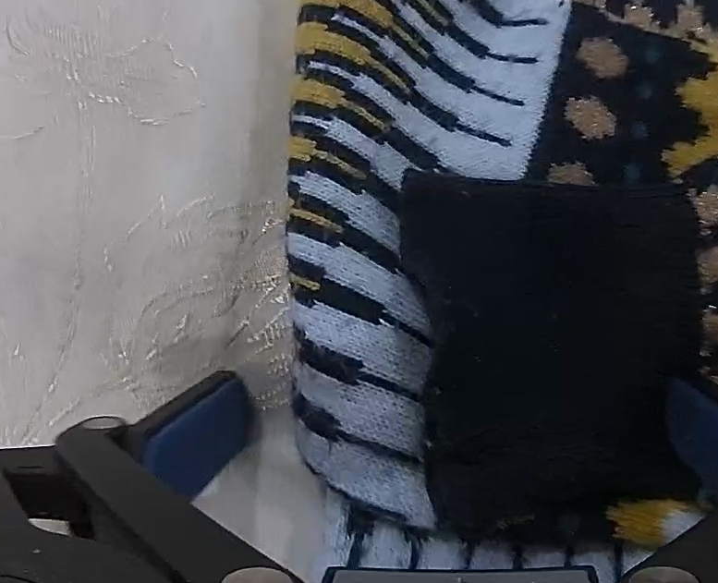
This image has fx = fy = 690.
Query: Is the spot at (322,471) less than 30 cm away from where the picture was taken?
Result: Yes
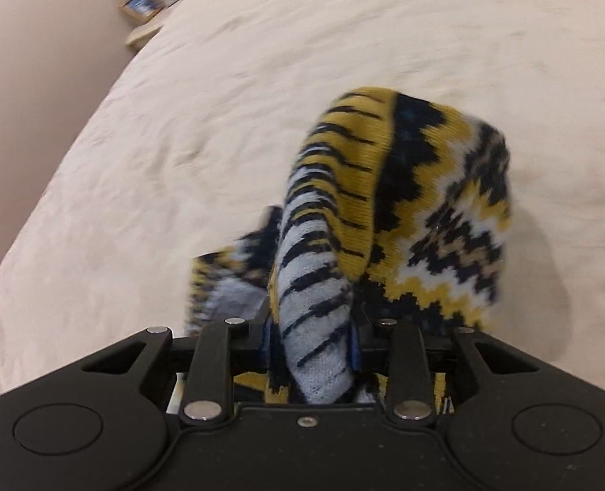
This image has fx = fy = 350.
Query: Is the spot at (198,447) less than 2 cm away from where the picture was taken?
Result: No
